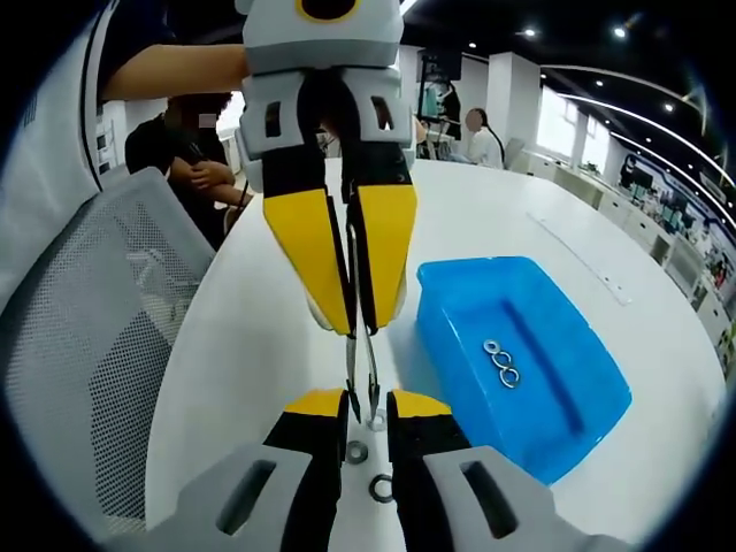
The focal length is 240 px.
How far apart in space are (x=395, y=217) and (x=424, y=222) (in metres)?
0.30

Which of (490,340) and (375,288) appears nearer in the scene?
(375,288)

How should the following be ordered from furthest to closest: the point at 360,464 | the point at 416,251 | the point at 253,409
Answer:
1. the point at 416,251
2. the point at 253,409
3. the point at 360,464

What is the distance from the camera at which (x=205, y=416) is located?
0.12 meters

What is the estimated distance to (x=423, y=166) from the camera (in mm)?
674

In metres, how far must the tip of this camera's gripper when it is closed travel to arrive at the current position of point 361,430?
0.03

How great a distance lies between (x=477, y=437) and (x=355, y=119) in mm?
169

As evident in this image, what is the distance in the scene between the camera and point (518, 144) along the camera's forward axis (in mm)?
1737

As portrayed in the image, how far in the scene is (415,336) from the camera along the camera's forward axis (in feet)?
0.64

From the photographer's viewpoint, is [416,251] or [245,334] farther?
[416,251]

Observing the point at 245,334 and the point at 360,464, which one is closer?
the point at 360,464

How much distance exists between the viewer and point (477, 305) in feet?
0.70

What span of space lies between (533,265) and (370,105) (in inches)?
7.62

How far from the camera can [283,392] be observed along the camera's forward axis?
150 mm

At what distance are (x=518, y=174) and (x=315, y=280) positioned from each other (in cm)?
105.4

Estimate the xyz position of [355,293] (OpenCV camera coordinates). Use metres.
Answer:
(-0.005, 0.004, 0.081)

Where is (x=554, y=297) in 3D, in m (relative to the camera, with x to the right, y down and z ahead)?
(0.158, 0.013, 0.164)

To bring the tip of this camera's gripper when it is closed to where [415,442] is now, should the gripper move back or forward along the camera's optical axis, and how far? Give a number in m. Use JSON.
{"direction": "back", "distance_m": 0.061}

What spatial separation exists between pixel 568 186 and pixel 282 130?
323.2 cm

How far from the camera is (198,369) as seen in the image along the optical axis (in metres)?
0.15

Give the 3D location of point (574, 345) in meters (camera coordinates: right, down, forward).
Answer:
(0.164, 0.051, 0.139)

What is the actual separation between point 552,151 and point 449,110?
11.069 feet

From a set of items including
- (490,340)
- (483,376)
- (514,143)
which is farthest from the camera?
(514,143)

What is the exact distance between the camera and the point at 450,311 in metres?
0.21

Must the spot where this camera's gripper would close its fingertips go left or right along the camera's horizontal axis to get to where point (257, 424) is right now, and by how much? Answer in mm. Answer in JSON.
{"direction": "left", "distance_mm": 78}

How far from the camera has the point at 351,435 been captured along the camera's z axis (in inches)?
5.11

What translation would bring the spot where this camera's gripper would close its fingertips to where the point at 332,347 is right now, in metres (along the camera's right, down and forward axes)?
(-0.033, -0.011, 0.057)
